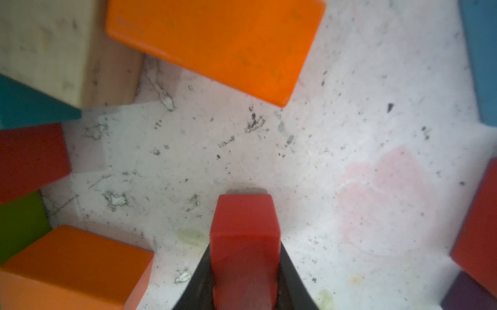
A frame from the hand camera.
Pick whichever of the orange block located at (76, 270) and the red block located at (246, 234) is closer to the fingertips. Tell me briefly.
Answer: The nearer one: the red block.
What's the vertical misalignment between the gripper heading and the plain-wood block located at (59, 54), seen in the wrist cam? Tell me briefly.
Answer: Roughly 8.9 centimetres up.
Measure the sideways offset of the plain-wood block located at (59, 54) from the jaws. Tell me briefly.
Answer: Best guess: 5.7 centimetres left.
